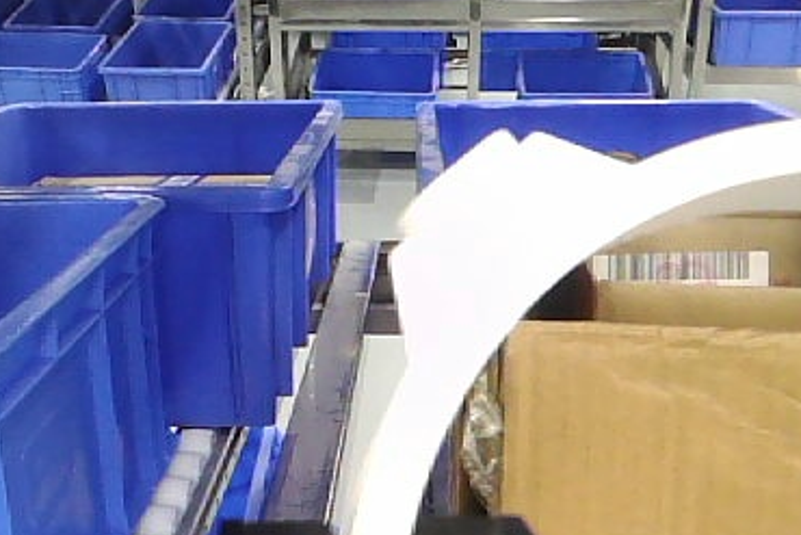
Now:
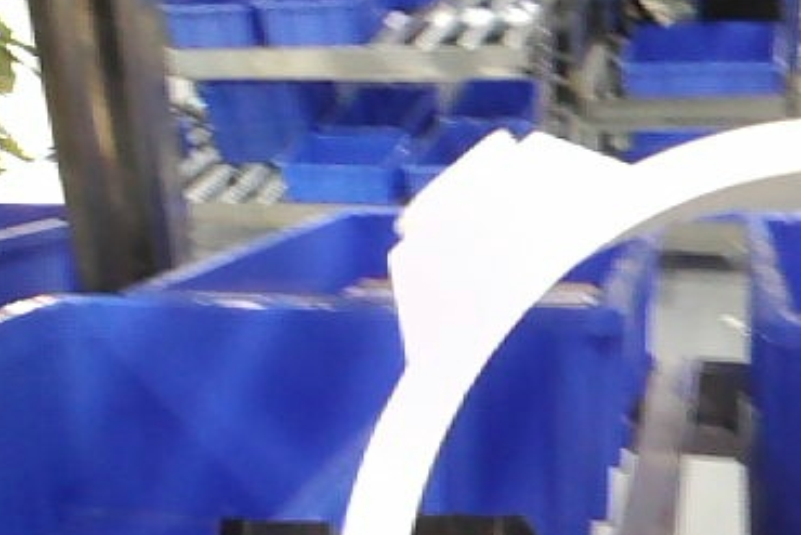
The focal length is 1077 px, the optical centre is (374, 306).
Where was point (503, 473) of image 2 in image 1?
[184, 356]
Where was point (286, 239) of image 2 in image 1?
out of view
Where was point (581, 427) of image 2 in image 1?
[258, 306]
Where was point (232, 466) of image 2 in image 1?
out of view
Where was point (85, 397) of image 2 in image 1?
out of view
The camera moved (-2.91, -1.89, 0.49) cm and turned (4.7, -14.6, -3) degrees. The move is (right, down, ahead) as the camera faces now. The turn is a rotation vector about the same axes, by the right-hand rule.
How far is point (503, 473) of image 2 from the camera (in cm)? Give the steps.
Same point in image 1: (184, 356)
Lens distortion: small
Without the rotation = (184, 356) rotated by (-4.7, 14.6, 3) degrees = (456, 442)
Shift in x = 456 - 503 = -47 px
Pixels from centre = 456 - 374 = 82 px
Depth = (focal length * move right - pixels from centre * move ahead) / shift = (1077 * (-2.91) - 82 * 0.49) / (-47) = (-3134.07 - 40.18) / (-47) = -3174.25 / (-47) = 67.5 cm
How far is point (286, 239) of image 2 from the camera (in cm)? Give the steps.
Same point in image 1: out of view, so can't triangulate
Depth by eye ~ 100.4 cm
